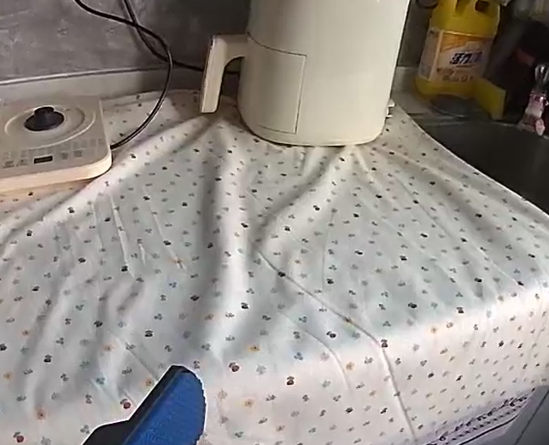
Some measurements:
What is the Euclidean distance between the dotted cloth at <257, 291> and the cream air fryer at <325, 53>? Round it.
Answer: ~33 cm.
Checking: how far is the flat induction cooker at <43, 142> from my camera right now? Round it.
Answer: ~62 cm.
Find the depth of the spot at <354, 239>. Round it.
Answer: ~55 cm.
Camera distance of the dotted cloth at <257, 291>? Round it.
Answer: ~47 cm.
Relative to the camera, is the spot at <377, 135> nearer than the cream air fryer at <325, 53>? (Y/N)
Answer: N.
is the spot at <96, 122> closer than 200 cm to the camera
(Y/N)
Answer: Y.
